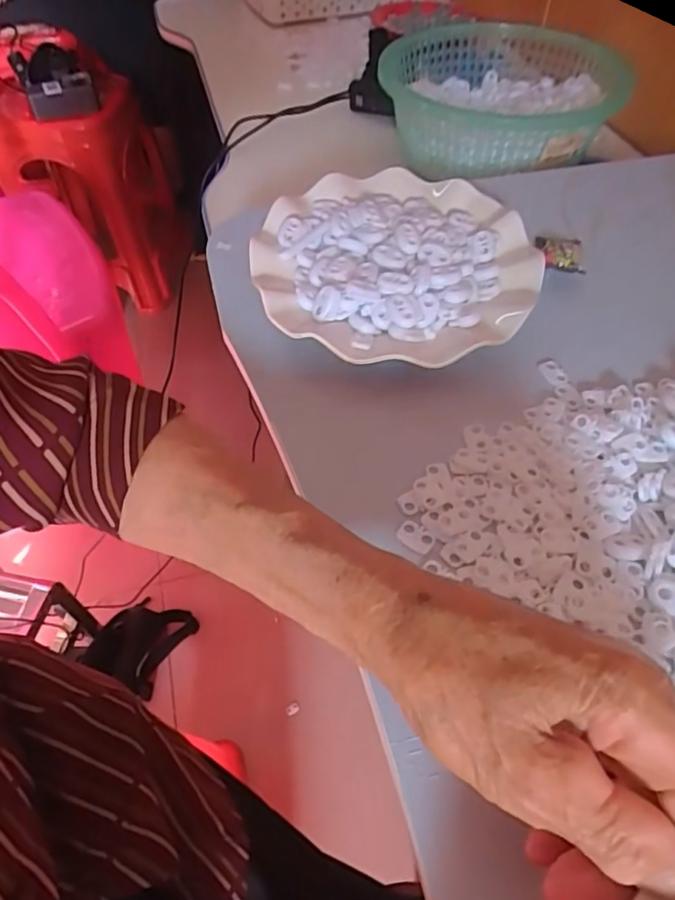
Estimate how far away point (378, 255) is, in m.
0.353
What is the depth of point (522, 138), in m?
0.519
